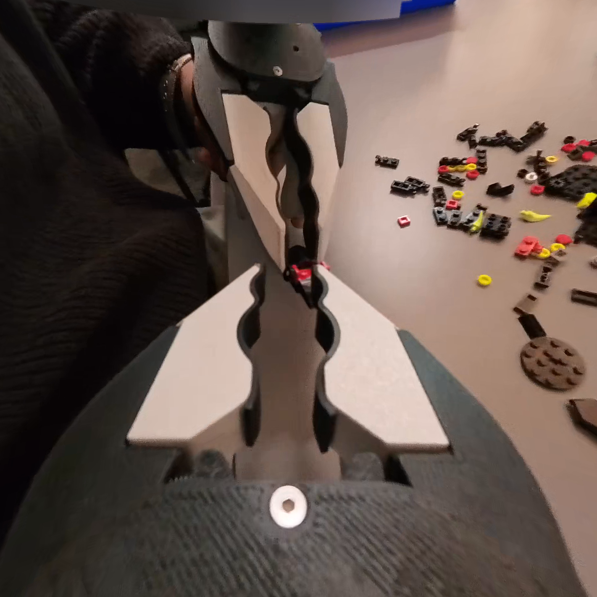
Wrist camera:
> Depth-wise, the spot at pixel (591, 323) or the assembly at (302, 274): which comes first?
The assembly at (302, 274).
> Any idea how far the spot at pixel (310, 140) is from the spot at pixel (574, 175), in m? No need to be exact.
0.22 metres.
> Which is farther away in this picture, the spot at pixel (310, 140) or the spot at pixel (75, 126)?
The spot at pixel (75, 126).
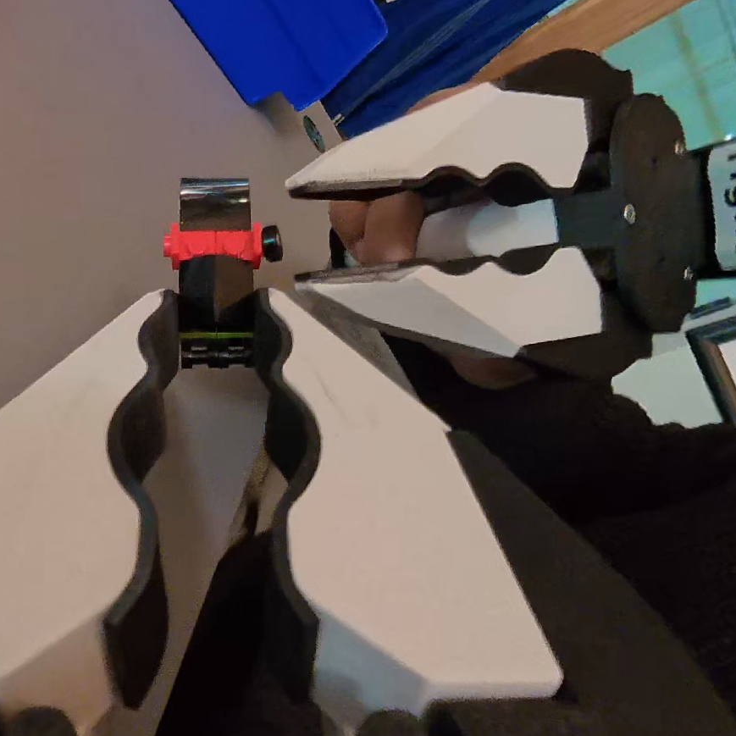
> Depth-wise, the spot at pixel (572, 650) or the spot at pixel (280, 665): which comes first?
The spot at pixel (572, 650).
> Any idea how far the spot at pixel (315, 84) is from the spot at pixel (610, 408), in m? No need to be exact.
0.26 metres.
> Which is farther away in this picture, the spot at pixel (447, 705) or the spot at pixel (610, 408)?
The spot at pixel (610, 408).
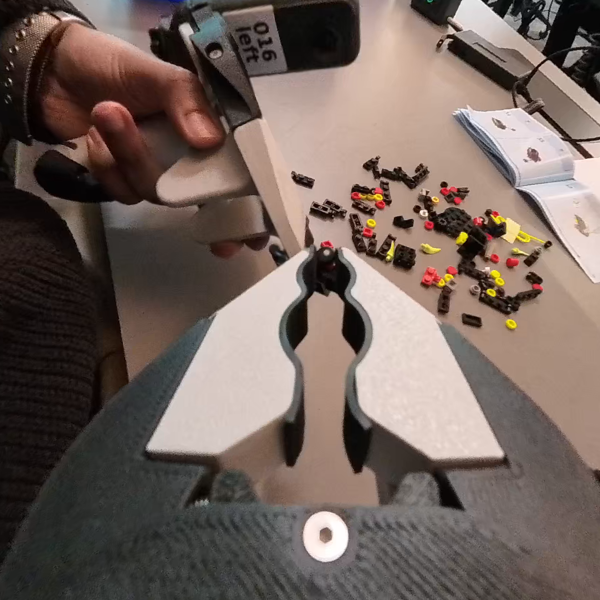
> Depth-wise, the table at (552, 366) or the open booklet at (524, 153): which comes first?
The table.
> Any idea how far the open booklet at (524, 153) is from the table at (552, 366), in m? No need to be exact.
0.27 metres.
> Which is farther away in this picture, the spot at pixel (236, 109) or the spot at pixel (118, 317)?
The spot at pixel (118, 317).
